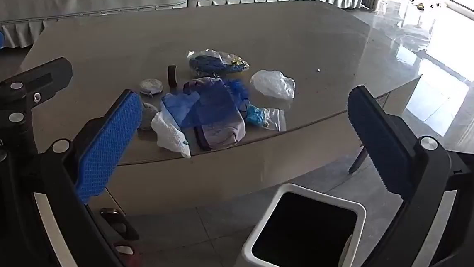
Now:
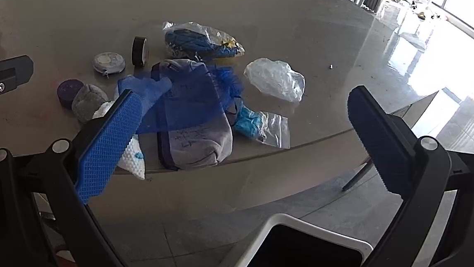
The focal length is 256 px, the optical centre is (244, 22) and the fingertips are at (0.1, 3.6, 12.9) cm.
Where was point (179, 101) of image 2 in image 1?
[206, 106]
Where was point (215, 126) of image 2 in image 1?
[233, 119]
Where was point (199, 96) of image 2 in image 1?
[220, 102]
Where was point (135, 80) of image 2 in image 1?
[173, 96]
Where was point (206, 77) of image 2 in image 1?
[223, 88]
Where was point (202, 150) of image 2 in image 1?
[225, 134]
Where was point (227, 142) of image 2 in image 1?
[241, 128]
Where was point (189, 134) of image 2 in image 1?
[216, 126]
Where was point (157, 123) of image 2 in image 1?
[193, 121]
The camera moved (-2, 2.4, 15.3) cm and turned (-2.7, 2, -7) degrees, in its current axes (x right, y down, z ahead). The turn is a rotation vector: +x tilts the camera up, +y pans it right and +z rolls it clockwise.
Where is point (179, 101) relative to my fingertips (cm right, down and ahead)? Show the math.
Same point in image 1: (206, 106)
Lens distortion: too large to triangulate
Estimated depth ~ 33.4 cm
Right of the camera ~ -9.0 cm
Down from the camera ~ 10.9 cm
From the fingertips = (right, down, depth) - fingertips = (-9.0, 10.9, 33.4) - (0.1, 3.6, 12.9) = (-9.1, 7.3, 20.5) cm
Would closing now pinch that exact spot? no
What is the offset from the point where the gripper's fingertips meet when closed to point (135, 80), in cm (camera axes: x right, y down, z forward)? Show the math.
Same point in image 1: (173, 96)
Lens distortion: too large to triangulate
Estimated depth ~ 34.1 cm
Right of the camera ~ -15.7 cm
Down from the camera ~ 8.5 cm
From the fingertips = (right, down, depth) - fingertips = (-15.7, 8.5, 34.1) - (0.1, 3.6, 12.9) = (-15.8, 4.9, 21.2) cm
Would closing now pinch that exact spot? no
